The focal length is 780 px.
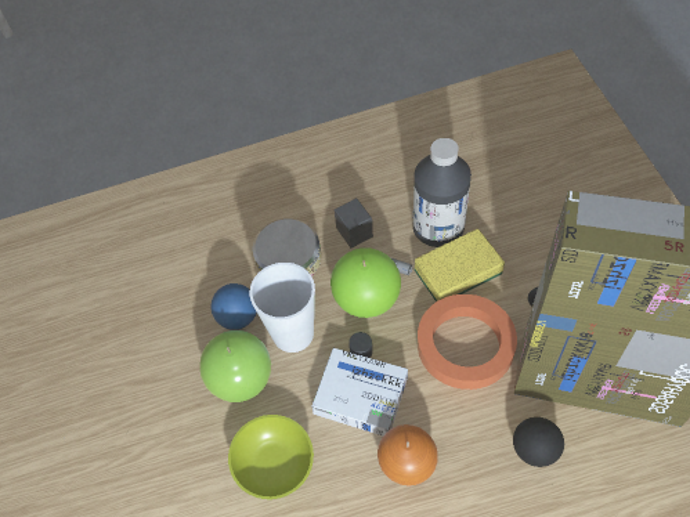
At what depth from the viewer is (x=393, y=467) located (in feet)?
2.671

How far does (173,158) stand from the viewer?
6.347 feet

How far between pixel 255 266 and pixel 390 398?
257mm

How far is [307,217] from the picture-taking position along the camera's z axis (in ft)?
3.421

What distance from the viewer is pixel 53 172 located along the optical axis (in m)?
1.936

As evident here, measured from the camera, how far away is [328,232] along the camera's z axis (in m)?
1.028

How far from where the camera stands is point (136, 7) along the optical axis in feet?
7.361

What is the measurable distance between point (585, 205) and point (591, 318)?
0.117 metres

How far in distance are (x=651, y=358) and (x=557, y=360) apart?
8.6 centimetres

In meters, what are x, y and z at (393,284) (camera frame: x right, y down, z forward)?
(0.055, 0.030, 0.914)

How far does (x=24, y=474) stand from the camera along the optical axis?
0.875 metres

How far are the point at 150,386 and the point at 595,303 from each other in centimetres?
51.5

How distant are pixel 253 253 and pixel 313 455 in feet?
0.884

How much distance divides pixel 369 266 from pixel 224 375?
207mm

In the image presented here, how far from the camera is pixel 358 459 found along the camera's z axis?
86.9 centimetres

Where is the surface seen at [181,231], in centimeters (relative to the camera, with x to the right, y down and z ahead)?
(-22.0, -3.6, 104.3)

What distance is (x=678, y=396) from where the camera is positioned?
2.664 feet

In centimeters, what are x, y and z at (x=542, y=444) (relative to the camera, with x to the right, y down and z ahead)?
(19.8, 18.8, 82.0)
